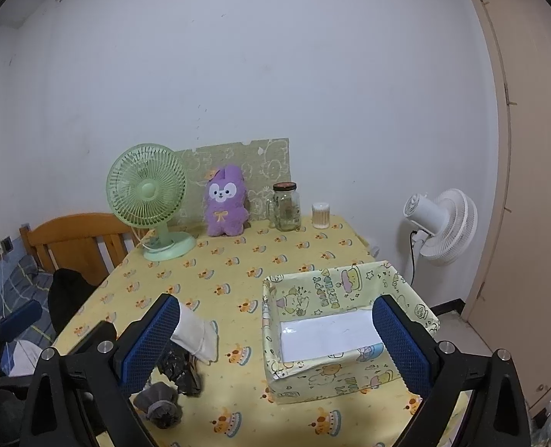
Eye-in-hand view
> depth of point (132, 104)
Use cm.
66.4 cm
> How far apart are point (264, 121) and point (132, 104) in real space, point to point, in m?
0.495 m
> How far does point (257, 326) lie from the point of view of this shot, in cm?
36.9 cm
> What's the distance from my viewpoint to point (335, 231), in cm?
70.5 cm
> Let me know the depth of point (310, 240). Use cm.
66.2 cm
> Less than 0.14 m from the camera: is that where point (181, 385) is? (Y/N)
N
